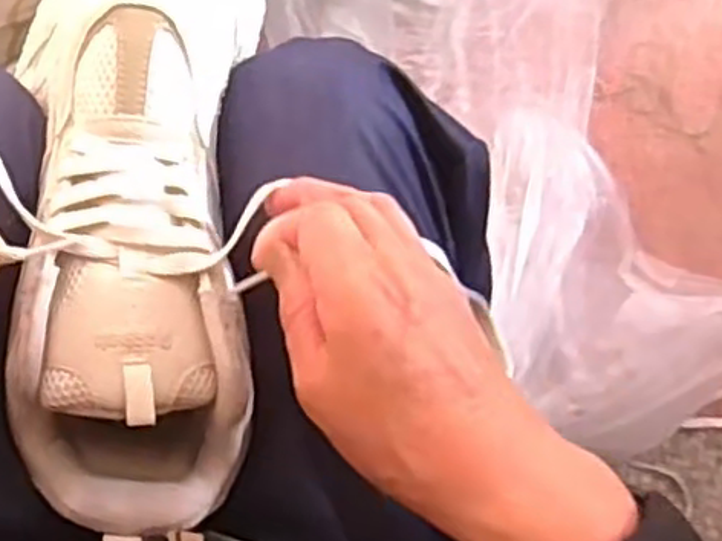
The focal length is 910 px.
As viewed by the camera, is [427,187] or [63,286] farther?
[427,187]

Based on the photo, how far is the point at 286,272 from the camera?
1.099 ft

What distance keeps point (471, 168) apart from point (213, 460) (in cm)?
18.7

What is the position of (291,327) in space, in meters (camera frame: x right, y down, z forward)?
(-0.026, 0.020, 0.326)

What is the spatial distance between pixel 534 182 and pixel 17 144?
22.59 inches

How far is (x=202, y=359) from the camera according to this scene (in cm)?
35.2

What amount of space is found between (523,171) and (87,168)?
58.1cm

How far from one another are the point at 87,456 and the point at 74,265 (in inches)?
3.87

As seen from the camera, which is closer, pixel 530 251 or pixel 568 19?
pixel 530 251

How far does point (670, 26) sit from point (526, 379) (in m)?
0.40

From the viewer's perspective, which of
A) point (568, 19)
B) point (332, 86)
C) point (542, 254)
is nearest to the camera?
point (332, 86)

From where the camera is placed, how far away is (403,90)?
43.6cm

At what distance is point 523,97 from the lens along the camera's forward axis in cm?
92.5

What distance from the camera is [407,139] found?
42.7 cm

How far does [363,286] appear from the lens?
1.004ft

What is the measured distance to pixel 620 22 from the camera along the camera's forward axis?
0.97 metres

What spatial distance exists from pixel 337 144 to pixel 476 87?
556mm

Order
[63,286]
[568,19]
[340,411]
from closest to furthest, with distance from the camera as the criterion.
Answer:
[340,411] → [63,286] → [568,19]

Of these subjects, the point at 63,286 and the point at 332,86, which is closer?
the point at 63,286

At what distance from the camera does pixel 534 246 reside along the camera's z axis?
2.738 feet

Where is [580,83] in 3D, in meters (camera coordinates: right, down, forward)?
(0.208, -0.187, 0.949)

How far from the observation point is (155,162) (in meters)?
0.36

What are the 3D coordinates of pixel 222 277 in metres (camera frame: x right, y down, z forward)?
(-0.056, 0.003, 0.363)
